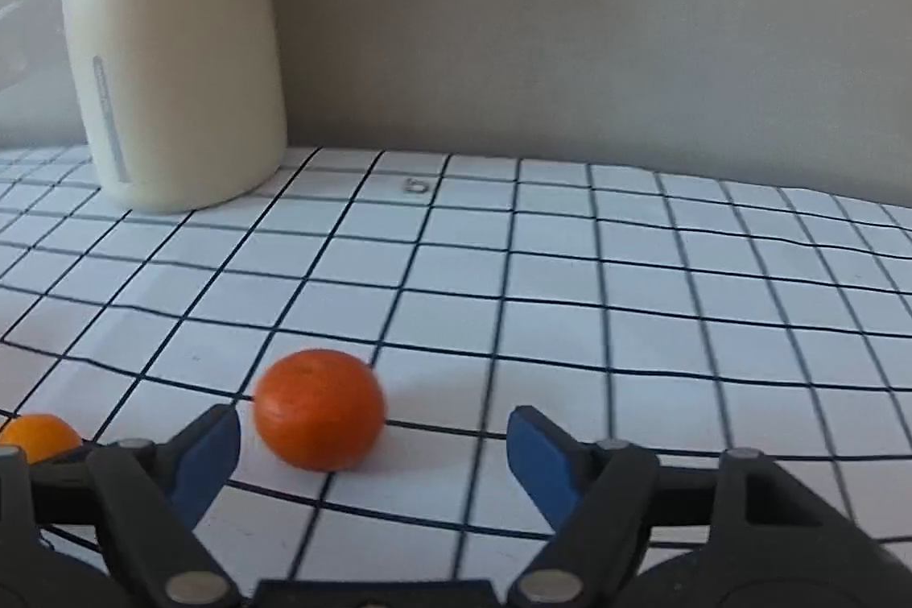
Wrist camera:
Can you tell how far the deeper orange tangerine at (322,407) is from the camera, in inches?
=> 7.2 inches, roughly.
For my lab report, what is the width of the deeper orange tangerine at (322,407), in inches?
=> Best guess: 1.8 inches.
